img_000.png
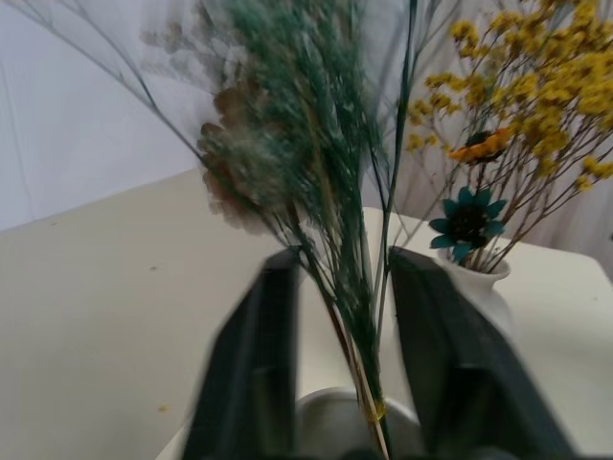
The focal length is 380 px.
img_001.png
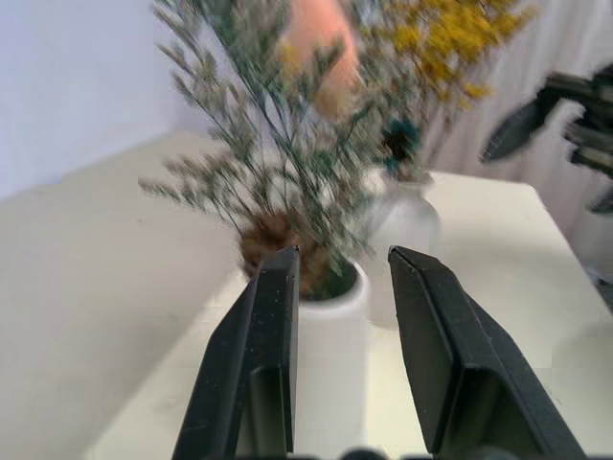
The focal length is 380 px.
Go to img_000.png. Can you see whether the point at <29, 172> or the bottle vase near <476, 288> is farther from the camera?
the point at <29, 172>

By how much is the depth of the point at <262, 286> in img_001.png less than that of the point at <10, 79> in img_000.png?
36.6 centimeters

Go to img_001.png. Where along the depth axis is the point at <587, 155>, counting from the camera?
about 24.1 centimeters

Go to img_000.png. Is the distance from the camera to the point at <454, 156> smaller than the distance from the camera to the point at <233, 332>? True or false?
false

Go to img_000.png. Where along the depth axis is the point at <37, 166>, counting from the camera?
about 49.4 centimeters

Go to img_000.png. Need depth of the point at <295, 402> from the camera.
about 6.9 centimeters

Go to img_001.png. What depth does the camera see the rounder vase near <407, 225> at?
about 30.2 centimeters

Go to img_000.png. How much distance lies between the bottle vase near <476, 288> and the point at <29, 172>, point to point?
about 54.5 centimeters

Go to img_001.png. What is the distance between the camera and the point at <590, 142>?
about 23.8 centimeters

